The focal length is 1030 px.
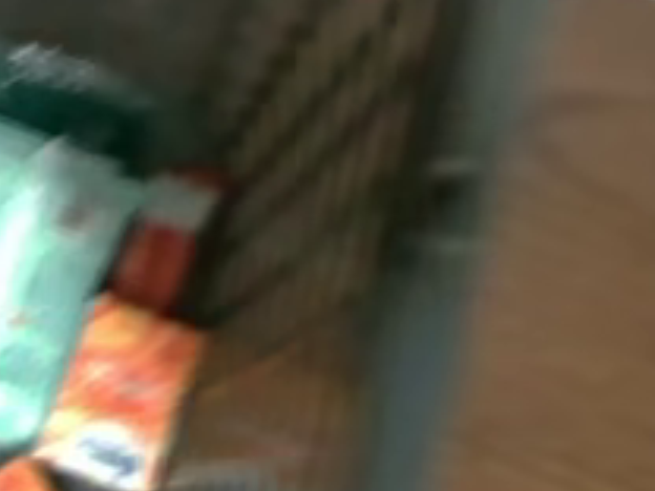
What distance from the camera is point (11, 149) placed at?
45.8 centimetres

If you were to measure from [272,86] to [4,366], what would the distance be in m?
0.165

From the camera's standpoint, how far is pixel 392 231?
0.270m

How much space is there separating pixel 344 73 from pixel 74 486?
20.9 cm

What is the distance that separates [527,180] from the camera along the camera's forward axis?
1.917 feet

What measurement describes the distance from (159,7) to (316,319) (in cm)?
19.2

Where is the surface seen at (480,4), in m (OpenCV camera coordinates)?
(0.036, -0.060, 0.271)

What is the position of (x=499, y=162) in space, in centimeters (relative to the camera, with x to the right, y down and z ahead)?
(3.9, -2.0, 25.6)

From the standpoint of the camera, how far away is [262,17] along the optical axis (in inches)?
16.46

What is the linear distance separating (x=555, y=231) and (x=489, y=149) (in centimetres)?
33.3

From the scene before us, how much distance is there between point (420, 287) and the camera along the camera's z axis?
0.813 ft

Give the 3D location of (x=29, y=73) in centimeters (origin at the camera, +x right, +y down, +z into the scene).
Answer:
(-14.4, -8.4, 48.3)

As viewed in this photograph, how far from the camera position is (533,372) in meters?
0.551

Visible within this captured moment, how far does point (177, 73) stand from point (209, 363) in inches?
5.58

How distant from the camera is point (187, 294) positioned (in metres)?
0.469

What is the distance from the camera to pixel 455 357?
0.802 feet

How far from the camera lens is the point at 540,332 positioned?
559 mm
